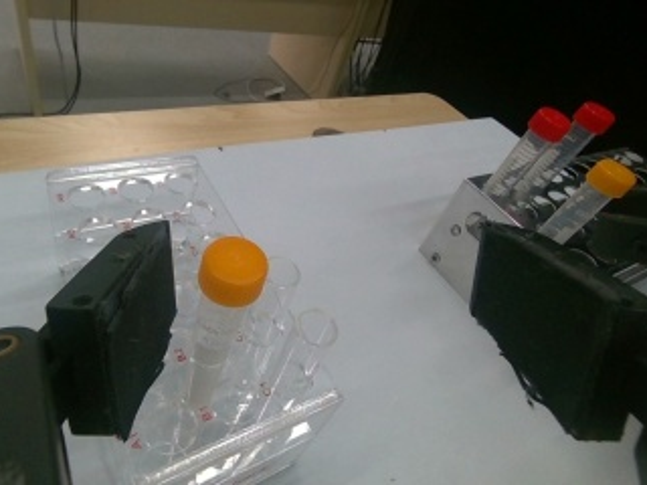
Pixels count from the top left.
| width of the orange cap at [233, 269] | 0.8 inches |
